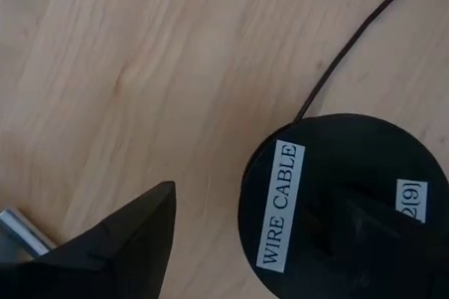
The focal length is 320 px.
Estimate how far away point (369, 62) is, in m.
0.132
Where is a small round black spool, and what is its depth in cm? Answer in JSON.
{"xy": [363, 154], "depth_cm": 10.1}
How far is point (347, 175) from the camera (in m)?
0.100
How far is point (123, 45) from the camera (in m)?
0.142
